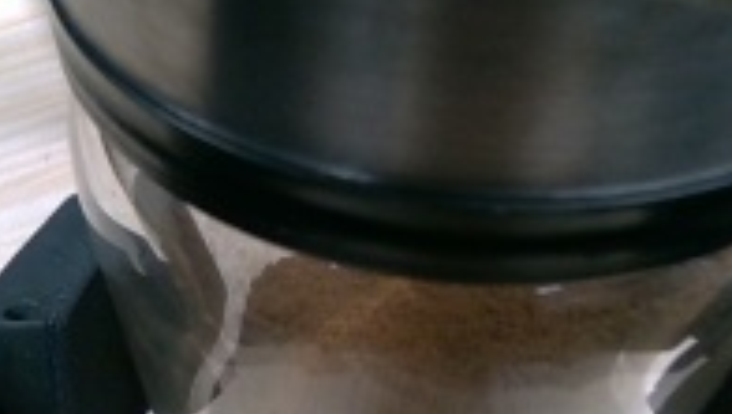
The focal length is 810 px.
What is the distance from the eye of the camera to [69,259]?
8.1cm

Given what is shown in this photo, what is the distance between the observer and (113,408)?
0.082 meters

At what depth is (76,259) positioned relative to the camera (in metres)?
0.081

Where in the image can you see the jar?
(438, 307)

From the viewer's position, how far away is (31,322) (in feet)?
0.228

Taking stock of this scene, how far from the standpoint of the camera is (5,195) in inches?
7.62
